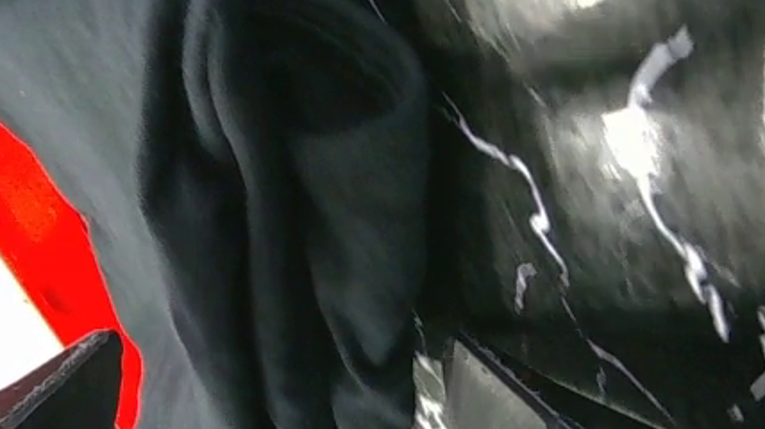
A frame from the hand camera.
How far is the black fabric t-shirt near (226, 117) from where the picture was taken? Reply in plain English.
4.2 in or so.
Work out how far left or right the black fabric t-shirt near (226, 117) is from the claw. Reply in plain English.
Best guess: 0.3 in to the left.
